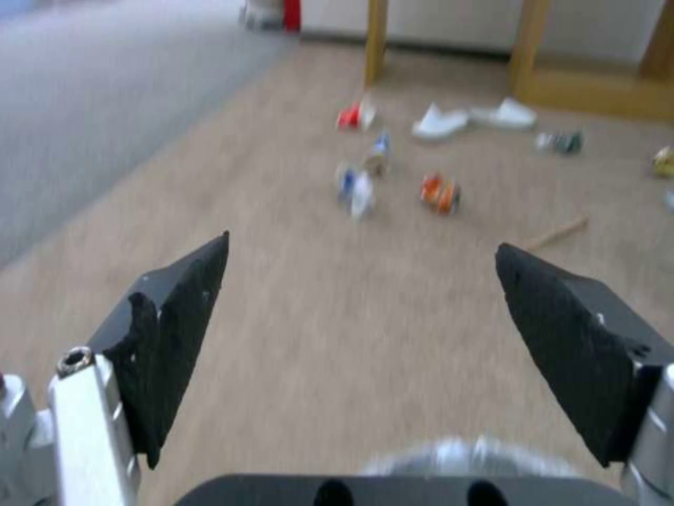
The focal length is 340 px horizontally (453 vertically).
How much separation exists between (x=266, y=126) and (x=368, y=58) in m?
0.56

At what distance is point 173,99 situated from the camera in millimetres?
1416

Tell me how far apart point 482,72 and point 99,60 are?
6.642 feet

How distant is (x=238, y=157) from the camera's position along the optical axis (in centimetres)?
107.0

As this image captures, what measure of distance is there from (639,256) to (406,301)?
57.9 cm

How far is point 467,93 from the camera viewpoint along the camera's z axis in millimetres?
1510

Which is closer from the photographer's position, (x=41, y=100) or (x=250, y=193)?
(x=250, y=193)

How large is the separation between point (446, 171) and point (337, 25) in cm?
133.1

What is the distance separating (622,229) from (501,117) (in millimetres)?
535

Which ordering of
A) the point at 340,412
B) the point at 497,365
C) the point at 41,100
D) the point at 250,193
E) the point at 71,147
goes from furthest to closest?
the point at 41,100, the point at 71,147, the point at 250,193, the point at 497,365, the point at 340,412

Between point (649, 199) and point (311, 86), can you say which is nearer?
point (649, 199)

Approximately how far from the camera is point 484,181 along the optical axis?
0.99 meters

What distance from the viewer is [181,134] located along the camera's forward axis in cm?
118.1

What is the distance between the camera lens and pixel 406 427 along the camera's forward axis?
1.682 feet

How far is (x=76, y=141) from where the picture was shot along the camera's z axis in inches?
44.98

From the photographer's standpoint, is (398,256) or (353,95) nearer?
(398,256)

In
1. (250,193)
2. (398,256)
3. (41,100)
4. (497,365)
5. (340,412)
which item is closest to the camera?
(340,412)

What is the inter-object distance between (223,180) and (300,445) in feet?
2.21

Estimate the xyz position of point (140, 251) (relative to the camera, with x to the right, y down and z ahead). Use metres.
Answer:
(-0.458, -0.010, 0.767)

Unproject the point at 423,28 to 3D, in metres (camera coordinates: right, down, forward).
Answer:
(0.468, -0.969, 1.903)

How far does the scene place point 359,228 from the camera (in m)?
0.84

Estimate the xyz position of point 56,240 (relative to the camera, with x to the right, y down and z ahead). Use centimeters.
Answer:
(-67.4, -2.9, 78.7)

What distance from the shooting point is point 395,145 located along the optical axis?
3.734 ft
